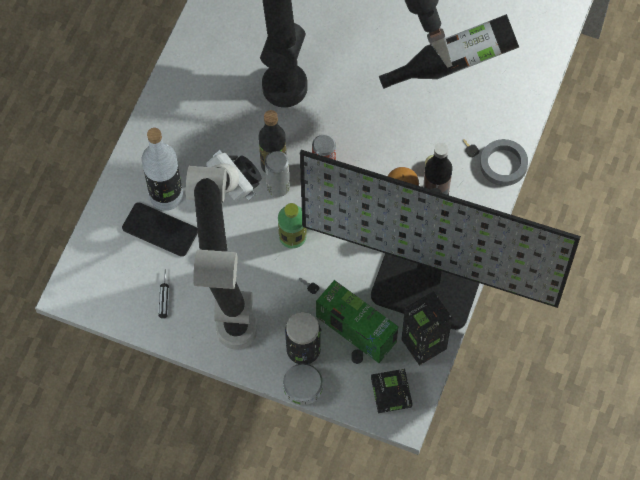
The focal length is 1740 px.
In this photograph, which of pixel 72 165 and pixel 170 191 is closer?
pixel 170 191

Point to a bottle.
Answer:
(438,170)

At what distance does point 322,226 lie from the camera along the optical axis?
3.763 m

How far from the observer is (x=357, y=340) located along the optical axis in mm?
3759

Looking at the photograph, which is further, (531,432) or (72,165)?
(72,165)

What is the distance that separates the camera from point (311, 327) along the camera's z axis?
367.3 centimetres

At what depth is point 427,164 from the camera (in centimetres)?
381.3

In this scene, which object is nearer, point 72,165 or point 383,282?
point 383,282

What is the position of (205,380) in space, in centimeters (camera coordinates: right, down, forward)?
(-29.8, 36.6, 453.9)

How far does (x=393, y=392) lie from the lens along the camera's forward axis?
12.231ft

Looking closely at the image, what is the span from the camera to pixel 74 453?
4.460m

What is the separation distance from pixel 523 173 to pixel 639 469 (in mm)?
952

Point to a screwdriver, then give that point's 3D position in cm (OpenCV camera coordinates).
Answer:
(163, 299), at (-34.4, 13.1, 382.6)

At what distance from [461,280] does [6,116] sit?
5.307 feet

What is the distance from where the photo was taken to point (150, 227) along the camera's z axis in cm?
391.1

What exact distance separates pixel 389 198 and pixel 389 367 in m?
0.443

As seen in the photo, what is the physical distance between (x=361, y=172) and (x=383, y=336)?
422 mm

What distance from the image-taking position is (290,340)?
12.076ft

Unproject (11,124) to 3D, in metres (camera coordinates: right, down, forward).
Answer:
(-0.859, -0.322, 4.850)
